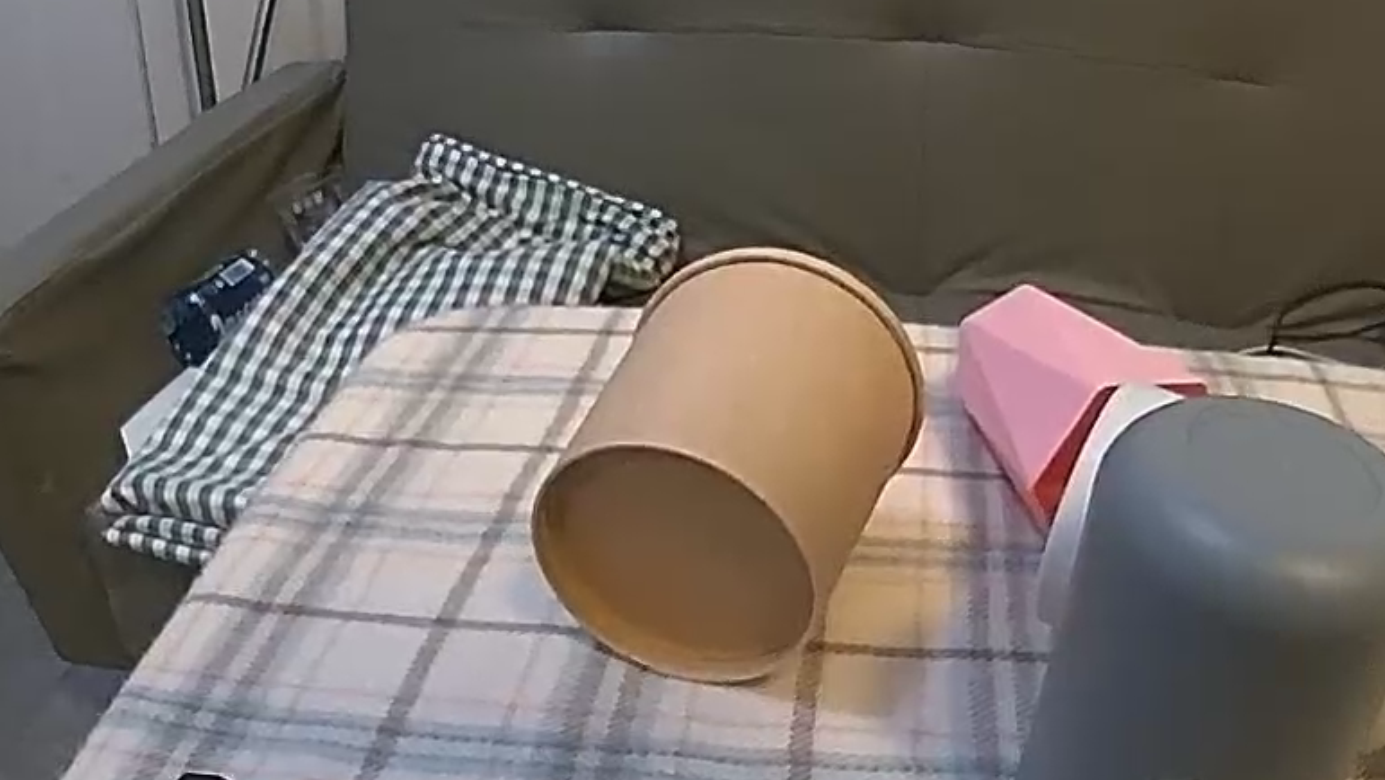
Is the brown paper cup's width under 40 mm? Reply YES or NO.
NO
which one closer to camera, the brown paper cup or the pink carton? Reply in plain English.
The brown paper cup is nearer the lens.
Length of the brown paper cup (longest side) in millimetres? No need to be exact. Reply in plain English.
Around 116 mm long.
